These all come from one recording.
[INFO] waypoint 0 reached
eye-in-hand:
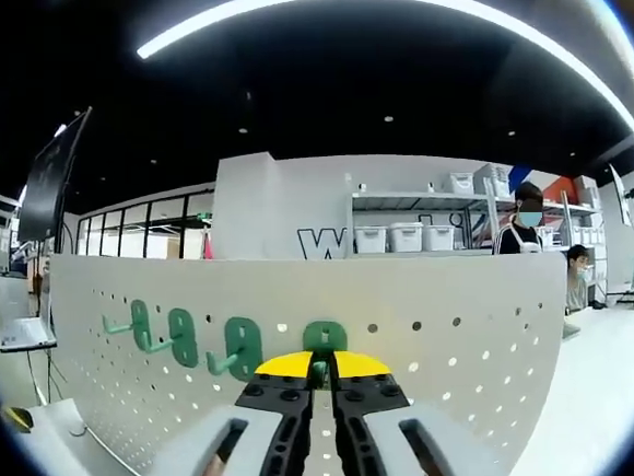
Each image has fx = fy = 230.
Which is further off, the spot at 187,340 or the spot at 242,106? spot at 242,106
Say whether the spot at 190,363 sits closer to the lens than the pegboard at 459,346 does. no
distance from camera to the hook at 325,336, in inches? 4.8
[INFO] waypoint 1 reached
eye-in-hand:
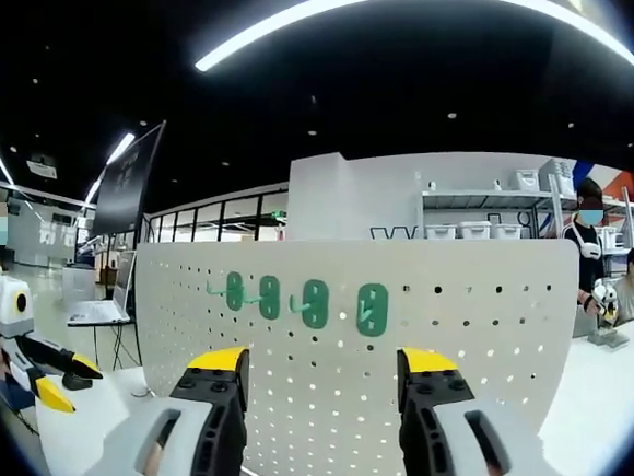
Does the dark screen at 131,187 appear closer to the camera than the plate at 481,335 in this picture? no
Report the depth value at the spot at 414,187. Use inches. 98.9
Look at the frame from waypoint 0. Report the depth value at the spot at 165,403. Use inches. 5.1
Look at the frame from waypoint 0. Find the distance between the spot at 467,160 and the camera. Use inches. 98.1
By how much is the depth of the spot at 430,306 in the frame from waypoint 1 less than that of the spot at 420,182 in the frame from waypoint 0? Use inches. 93.3
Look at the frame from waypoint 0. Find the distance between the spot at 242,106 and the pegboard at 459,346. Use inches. 103.0
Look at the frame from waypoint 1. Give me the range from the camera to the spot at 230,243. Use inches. 10.2
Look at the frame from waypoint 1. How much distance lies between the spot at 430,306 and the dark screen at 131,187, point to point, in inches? 32.7
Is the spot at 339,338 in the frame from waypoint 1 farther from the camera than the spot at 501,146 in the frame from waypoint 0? no
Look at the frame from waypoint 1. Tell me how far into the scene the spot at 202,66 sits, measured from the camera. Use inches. 52.0
